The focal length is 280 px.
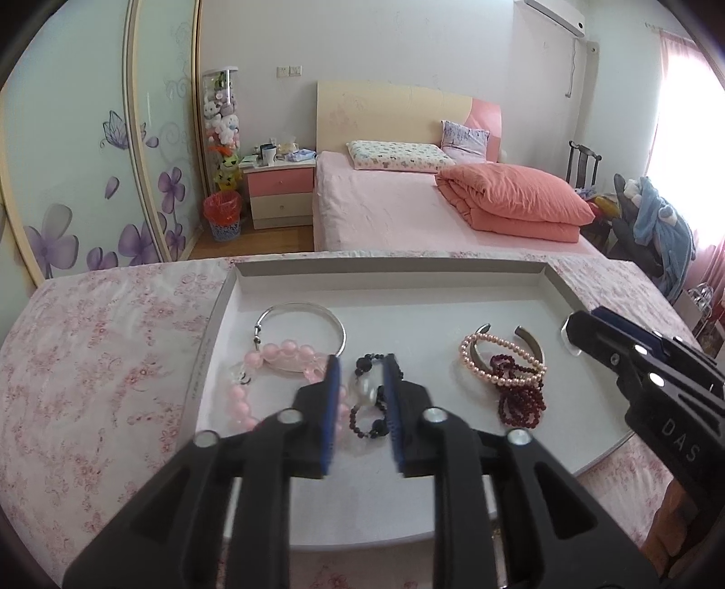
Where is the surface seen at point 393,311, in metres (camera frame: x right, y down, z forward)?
(0.027, 0.014, 0.235)

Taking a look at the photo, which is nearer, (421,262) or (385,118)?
(421,262)

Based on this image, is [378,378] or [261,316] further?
[261,316]

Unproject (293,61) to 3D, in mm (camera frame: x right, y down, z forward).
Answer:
(-470, -1616, 1370)

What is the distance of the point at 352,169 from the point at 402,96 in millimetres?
772

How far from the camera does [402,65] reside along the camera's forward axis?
1493 mm

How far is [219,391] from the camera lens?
0.527 feet

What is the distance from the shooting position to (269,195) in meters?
1.67

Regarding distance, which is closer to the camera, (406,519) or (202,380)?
(406,519)

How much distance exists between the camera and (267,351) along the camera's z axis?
184 mm

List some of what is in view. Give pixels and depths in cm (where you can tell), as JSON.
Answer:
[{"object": "pink flowered cloth", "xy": [99, 353]}, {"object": "pearl bracelet", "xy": [498, 359]}, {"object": "metal cuff", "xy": [529, 337], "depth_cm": 20.8}, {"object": "silver ring bangle", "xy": [337, 325]}, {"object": "pink bead bracelet", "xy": [280, 353]}, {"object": "dark red bead string", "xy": [521, 399]}]

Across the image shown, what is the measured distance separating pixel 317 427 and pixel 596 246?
2.52m

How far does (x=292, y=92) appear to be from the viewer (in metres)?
1.53

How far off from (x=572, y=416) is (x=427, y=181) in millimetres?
1507

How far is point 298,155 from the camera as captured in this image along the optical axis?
5.371 ft

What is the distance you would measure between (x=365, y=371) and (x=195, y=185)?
2055 millimetres

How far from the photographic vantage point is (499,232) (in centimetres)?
104.7

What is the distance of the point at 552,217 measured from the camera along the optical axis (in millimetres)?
976
